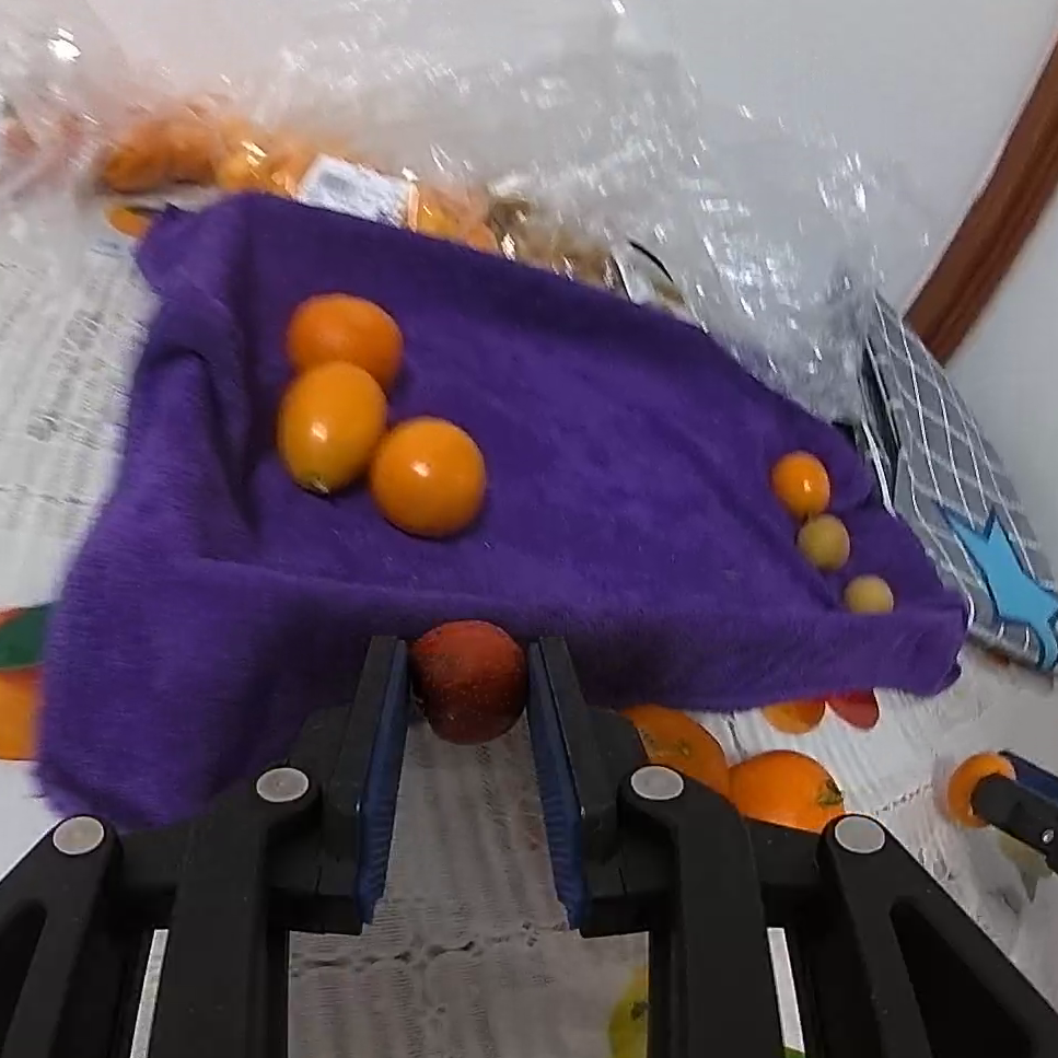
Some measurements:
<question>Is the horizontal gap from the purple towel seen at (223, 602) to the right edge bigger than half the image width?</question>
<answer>yes</answer>
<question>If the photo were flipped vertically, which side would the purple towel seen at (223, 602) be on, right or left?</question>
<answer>left</answer>
